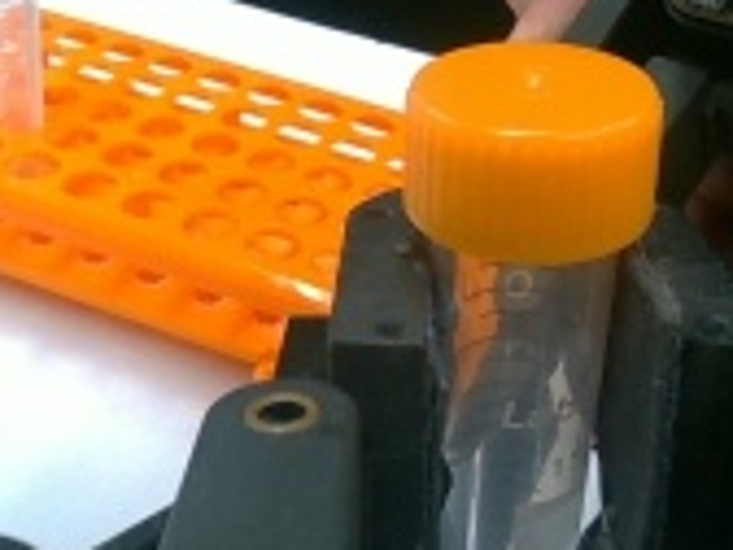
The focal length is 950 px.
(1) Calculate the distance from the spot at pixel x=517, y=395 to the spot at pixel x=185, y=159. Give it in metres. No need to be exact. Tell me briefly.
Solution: Straight line: 0.27 m.
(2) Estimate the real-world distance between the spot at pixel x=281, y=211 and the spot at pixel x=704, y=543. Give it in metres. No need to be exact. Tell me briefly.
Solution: Approximately 0.25 m.
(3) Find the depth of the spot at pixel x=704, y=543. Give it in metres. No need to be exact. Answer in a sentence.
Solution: It's roughly 0.08 m from the lens.
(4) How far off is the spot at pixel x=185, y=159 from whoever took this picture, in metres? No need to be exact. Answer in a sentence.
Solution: Its depth is about 0.34 m.
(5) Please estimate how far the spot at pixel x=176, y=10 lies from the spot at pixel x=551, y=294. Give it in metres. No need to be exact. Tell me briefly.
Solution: Looks like 0.49 m.
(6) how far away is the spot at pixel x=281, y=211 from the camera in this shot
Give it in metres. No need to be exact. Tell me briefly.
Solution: Somewhere near 0.32 m.
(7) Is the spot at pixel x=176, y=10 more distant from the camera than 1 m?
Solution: No
